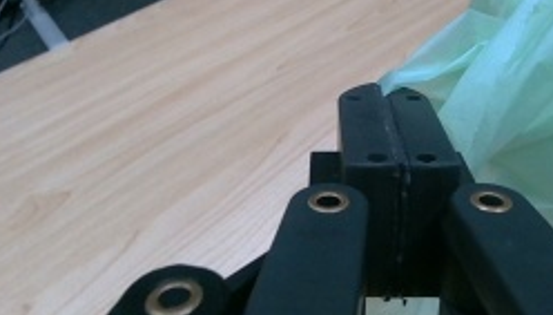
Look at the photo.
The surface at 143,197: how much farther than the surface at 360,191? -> About 23.3 centimeters
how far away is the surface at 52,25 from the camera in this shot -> About 177.8 centimeters
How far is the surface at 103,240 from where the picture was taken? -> About 30.1 centimeters
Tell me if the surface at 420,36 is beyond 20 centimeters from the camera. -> Yes
